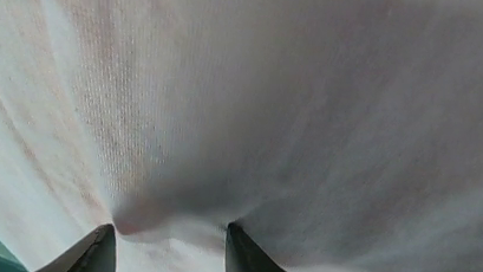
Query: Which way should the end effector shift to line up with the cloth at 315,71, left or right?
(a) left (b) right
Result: (b)
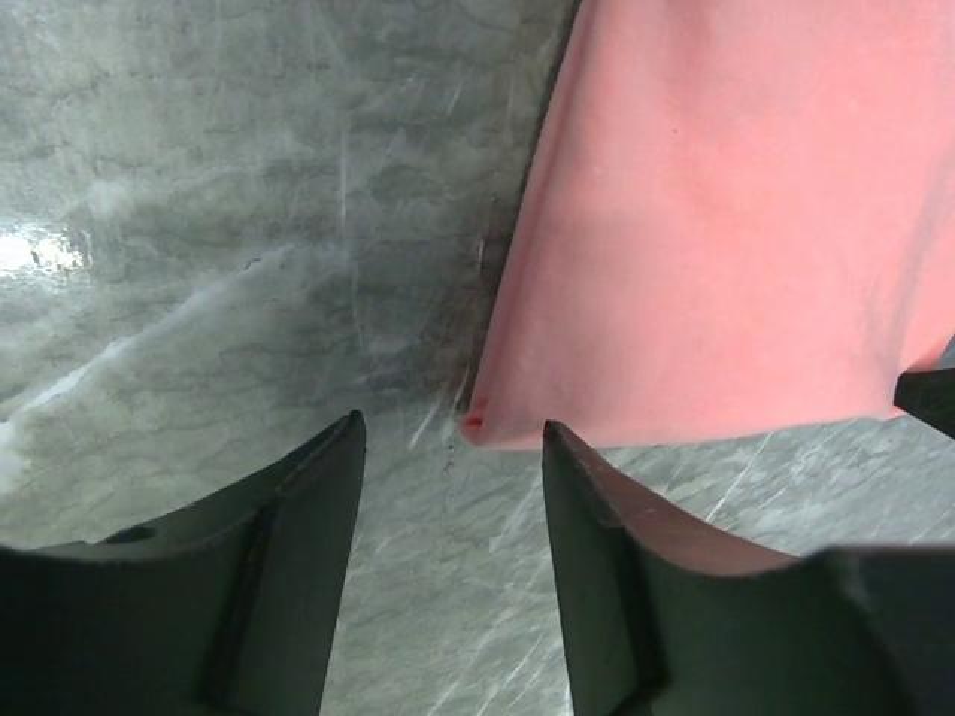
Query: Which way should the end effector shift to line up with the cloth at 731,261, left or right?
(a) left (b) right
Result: (b)
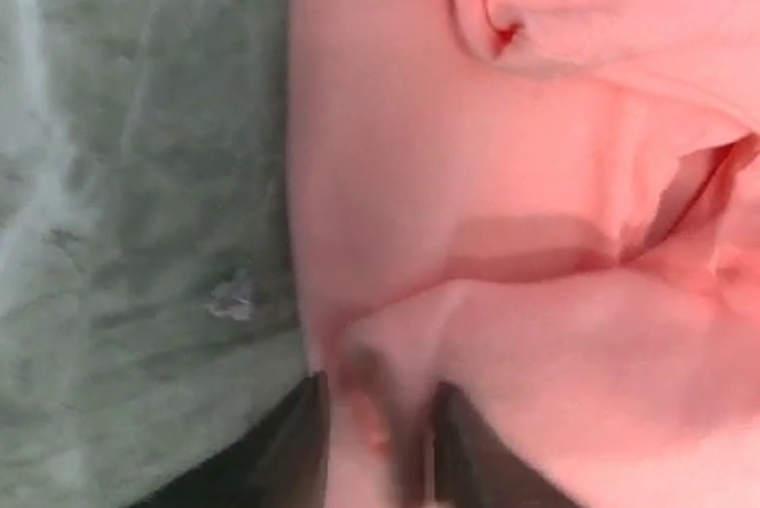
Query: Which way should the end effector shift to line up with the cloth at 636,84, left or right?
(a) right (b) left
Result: (a)
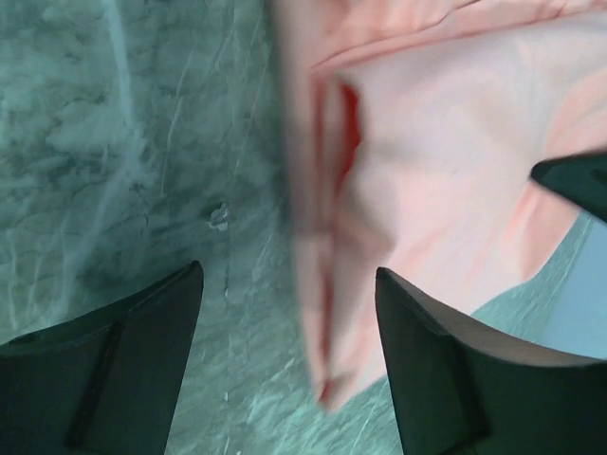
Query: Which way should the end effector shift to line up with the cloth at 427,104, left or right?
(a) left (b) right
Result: (b)
